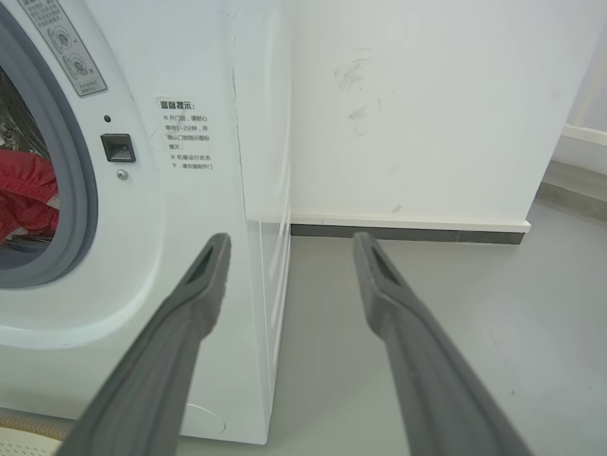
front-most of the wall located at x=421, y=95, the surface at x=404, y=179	The wall located at x=421, y=95.
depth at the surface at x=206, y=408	16.4 inches.
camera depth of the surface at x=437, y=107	29.2 inches.
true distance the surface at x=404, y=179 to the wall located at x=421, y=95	8.3 inches.
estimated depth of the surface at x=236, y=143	8.4 inches.
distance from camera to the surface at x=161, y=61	7.2 inches.
